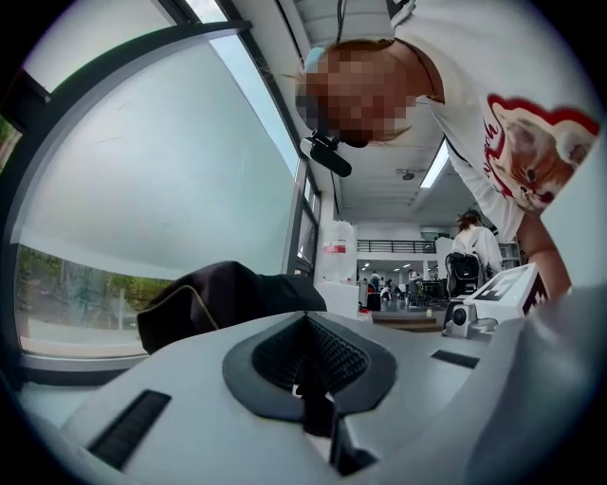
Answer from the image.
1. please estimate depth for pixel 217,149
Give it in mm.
Roughly 649 millimetres.
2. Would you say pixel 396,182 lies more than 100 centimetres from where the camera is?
Yep
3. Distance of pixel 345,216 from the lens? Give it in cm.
About 461.5 centimetres.
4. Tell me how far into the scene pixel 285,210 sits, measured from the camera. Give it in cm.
About 151.4 centimetres.
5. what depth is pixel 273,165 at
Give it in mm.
Approximately 1243 millimetres.
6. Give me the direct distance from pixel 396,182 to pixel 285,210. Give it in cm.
~272.6 centimetres
